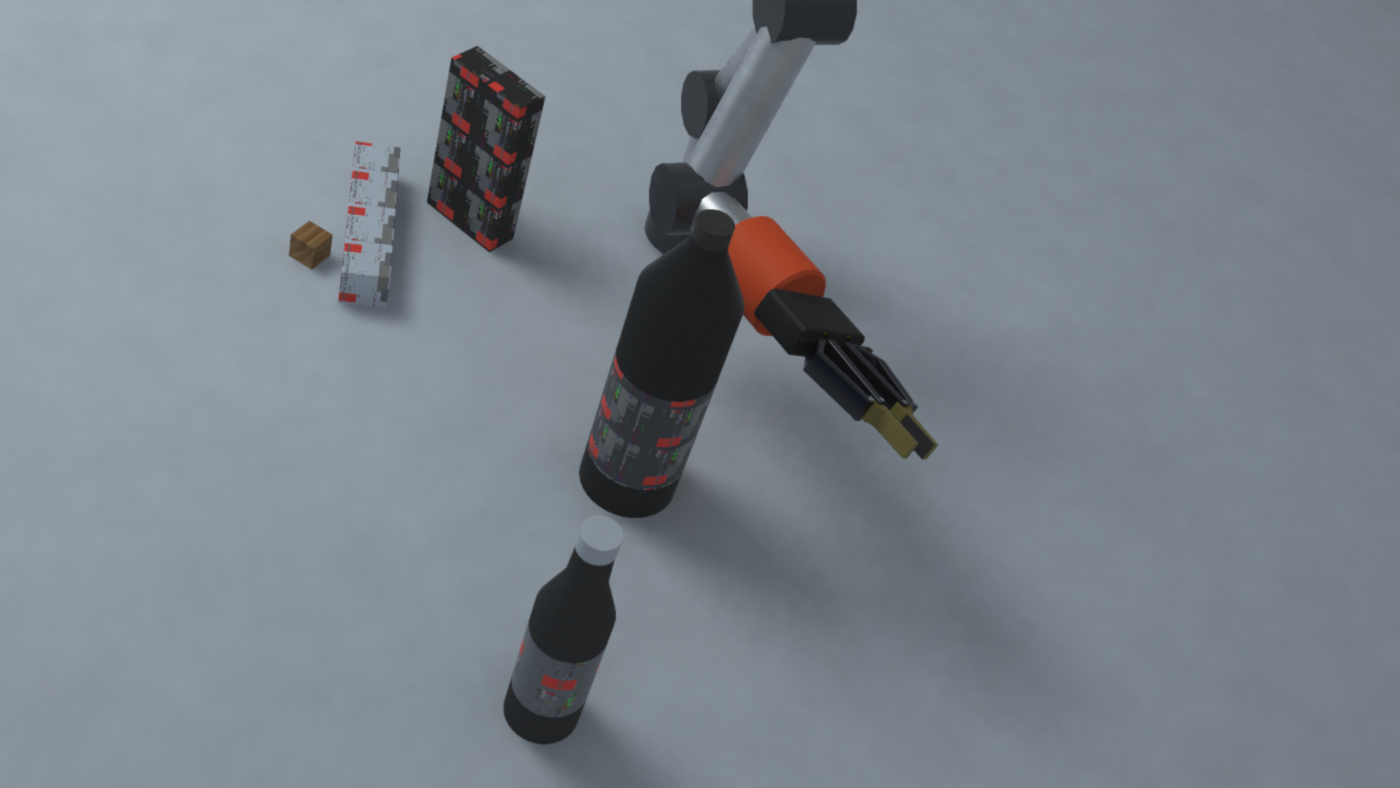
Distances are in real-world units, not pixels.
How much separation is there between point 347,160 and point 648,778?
28.70 inches

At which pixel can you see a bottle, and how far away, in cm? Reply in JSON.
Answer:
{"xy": [565, 639], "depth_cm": 113.6}

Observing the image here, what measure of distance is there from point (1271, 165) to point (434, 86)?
1.067 meters

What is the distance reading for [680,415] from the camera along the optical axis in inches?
51.70

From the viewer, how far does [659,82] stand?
72.68 inches

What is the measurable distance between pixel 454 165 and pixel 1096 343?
706 millimetres

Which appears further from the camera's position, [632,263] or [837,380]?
[632,263]

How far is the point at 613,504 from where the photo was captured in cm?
139.7

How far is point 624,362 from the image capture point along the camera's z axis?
4.255 feet

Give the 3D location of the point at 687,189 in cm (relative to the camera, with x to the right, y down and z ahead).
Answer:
(-1.1, -17.8, 140.2)

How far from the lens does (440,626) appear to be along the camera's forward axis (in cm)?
128.4

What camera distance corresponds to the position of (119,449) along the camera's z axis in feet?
4.333

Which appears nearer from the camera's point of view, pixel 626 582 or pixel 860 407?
pixel 860 407

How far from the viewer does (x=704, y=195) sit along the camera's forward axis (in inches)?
55.43

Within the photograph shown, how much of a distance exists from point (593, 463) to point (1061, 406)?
0.532m

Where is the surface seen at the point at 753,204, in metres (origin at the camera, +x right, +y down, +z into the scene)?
(0.058, -0.205, 1.741)

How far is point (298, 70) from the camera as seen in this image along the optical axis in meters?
1.700
